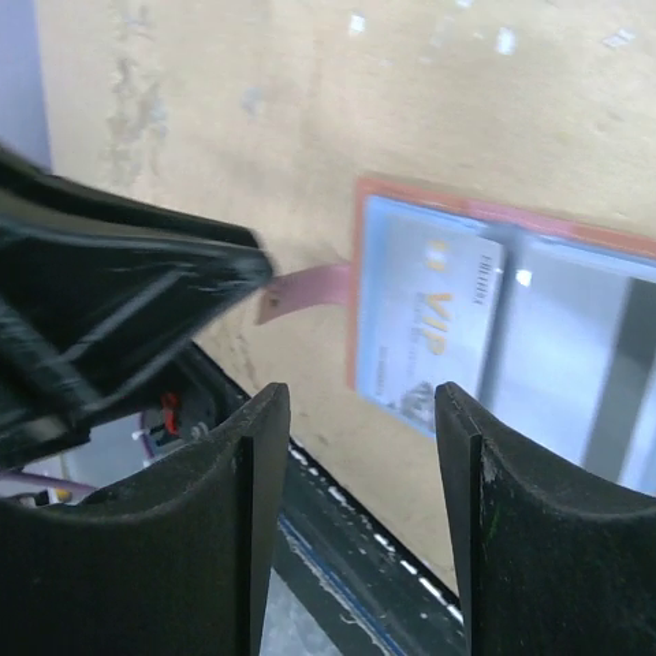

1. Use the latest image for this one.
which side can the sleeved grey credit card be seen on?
right
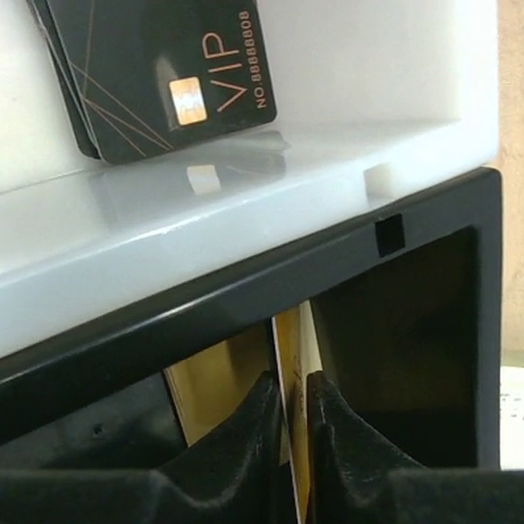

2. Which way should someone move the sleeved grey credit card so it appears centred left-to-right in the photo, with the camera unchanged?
right
